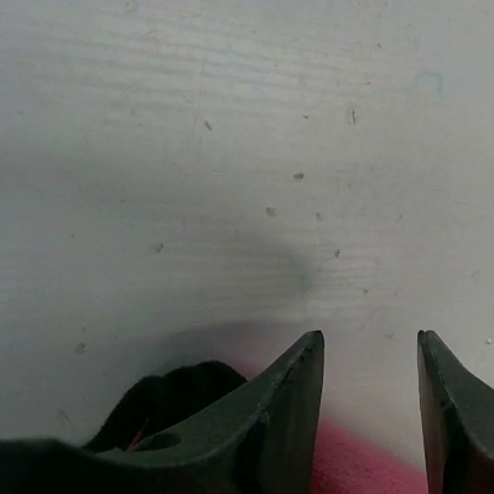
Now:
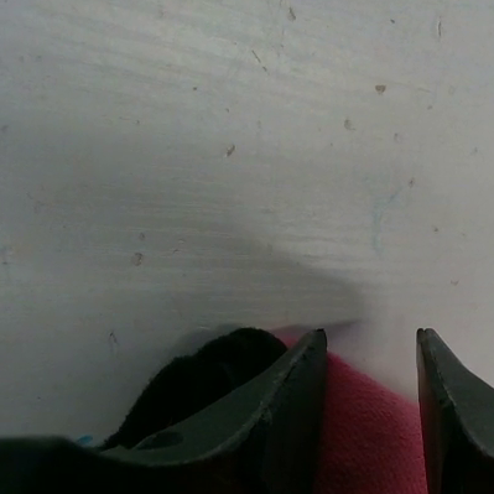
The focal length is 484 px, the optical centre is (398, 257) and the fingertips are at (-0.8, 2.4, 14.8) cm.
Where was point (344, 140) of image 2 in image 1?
[267, 224]
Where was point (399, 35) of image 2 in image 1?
[313, 127]
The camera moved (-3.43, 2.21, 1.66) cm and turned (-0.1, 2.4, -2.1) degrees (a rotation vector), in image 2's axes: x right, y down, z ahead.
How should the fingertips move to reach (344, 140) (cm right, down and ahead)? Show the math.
Same point in image 1: (267, 224)
Lens distortion: small
Corrected for the turn = (267, 224) rotated by (0.1, -2.4, 2.1) degrees = (246, 218)
Disparity in x = 246 - 344 = -98 px
Pixels from centre = 246 - 398 = -152 px
Depth = (focal length * move right - pixels from centre * move ahead) / disparity = (484 * (-3.43) - (-152) * 1.66) / (-98) = (-1660.12 - (-252.32)) / (-98) = -1407.8 / (-98) = 14.4 cm
Right of the camera = (x - centre x) * depth / focal length = (344 - 398) * 14.4 / 484 = -1.6 cm
Down from the camera = (y - centre y) * depth / focal length = (140 - 257) * 14.4 / 484 = -3.5 cm
Offset = (right, down, depth) - fingertips = (-1.6, -3.5, 14.4) - (-0.8, 2.4, 14.8) = (-0.8, -5.9, -0.4) cm
If I closed now, would that point be between the fingertips? no
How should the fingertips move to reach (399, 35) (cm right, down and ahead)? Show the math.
Same point in image 1: (313, 127)
Lens distortion: small
Corrected for the turn = (313, 127) rotated by (0.1, -2.4, 2.1) degrees = (297, 122)
Disparity in x = 297 - 399 = -102 px
Pixels from centre = 297 - 398 = -101 px
Depth = (focal length * move right - pixels from centre * move ahead) / disparity = (484 * (-3.43) - (-101) * 1.66) / (-102) = (-1660.12 - (-167.66)) / (-102) = -1492.46 / (-102) = 14.6 cm
Right of the camera = (x - centre x) * depth / focal length = (399 - 398) * 14.6 / 484 = 0.0 cm
Down from the camera = (y - centre y) * depth / focal length = (35 - 257) * 14.6 / 484 = -6.7 cm
Offset = (right, down, depth) - fingertips = (0.0, -6.7, 14.6) - (-0.8, 2.4, 14.8) = (0.8, -9.1, -0.2) cm
If I closed now, would that point be between the fingertips? no
